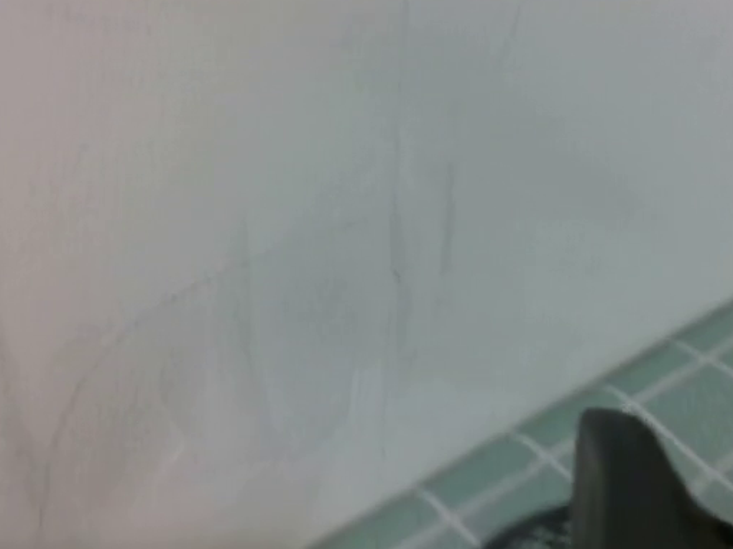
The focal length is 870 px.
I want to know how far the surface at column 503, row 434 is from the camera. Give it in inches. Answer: 13.0 inches
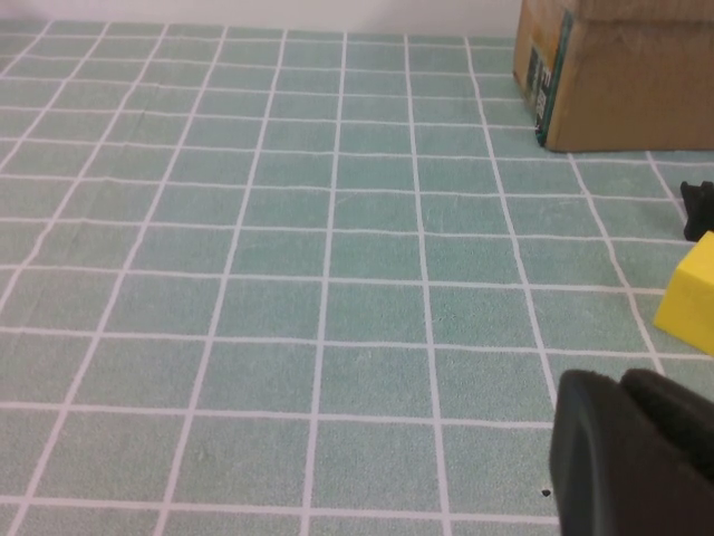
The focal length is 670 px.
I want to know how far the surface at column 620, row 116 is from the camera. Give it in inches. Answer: 15.8 inches
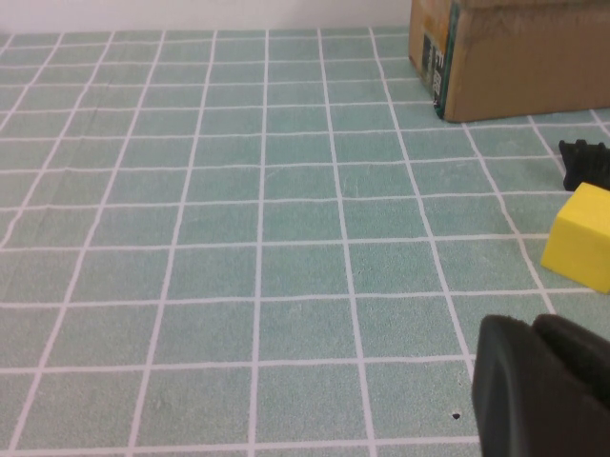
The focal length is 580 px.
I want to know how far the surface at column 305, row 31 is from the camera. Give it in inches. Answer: 21.2 inches
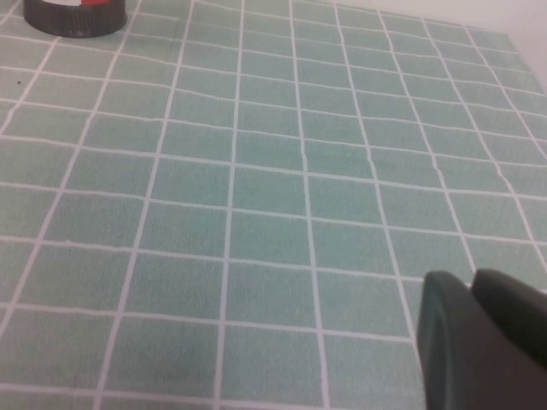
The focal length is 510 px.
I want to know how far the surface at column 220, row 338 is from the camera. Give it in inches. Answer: 9.1 inches
